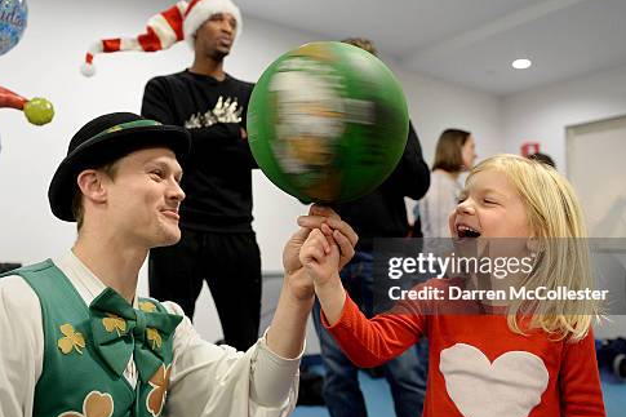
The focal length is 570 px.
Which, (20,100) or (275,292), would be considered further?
(275,292)

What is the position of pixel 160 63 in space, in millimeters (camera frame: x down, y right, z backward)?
(-1056, -1113, -4082)

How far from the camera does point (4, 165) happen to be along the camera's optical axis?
3.45 metres

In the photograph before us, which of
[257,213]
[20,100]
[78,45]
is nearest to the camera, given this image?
[20,100]

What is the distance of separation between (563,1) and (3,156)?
421cm

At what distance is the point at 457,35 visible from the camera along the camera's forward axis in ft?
17.1

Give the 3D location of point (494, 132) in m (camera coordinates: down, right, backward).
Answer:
(-0.93, 2.21, -6.91)

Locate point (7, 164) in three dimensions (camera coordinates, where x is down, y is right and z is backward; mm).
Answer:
(-271, -1889, -3453)

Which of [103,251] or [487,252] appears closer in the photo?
[103,251]

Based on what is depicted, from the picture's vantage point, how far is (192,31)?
6.98ft

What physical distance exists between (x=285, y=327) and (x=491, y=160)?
663 mm

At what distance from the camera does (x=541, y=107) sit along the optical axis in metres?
6.57

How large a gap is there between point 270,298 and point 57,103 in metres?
2.12

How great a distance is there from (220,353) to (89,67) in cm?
164

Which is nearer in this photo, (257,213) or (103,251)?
(103,251)

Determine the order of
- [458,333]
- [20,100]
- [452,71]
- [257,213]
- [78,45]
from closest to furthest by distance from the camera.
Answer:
[458,333] < [20,100] < [78,45] < [257,213] < [452,71]

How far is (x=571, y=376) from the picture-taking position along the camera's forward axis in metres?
1.15

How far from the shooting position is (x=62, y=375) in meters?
0.83

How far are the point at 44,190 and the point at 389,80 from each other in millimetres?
3308

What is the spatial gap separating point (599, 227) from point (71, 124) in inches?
207

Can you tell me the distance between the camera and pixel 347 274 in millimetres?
2001

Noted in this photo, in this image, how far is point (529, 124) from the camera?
6.67m

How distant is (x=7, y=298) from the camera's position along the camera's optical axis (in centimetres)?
80
